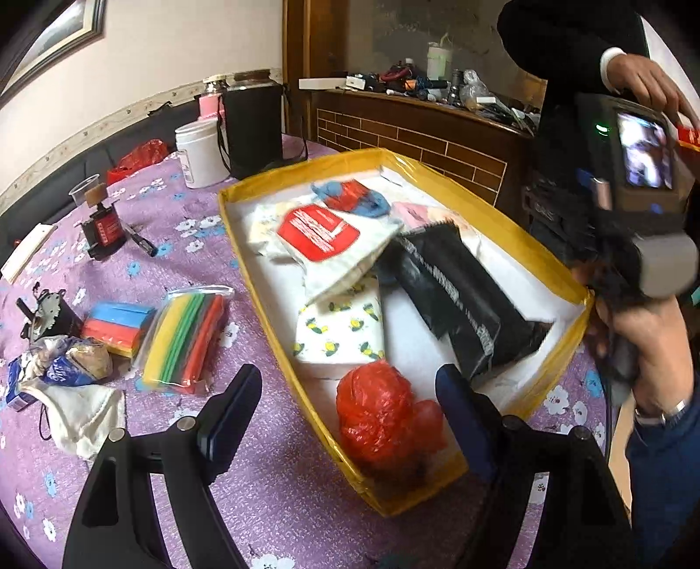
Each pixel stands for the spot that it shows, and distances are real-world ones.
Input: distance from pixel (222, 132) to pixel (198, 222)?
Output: 161 mm
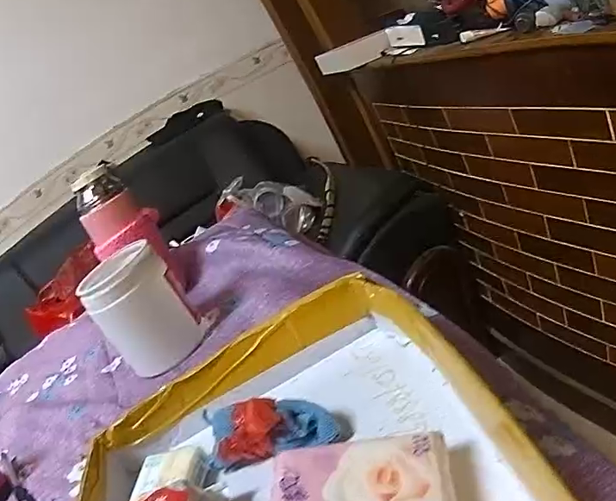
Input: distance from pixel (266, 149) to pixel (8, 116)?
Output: 900 mm
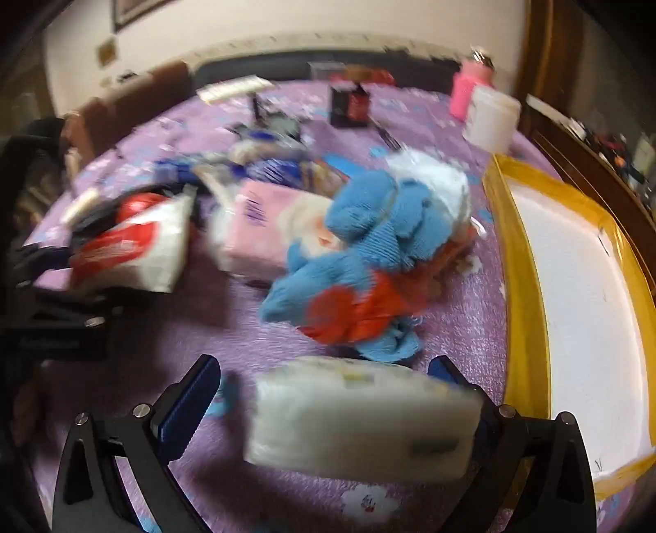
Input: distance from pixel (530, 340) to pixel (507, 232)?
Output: 97 mm
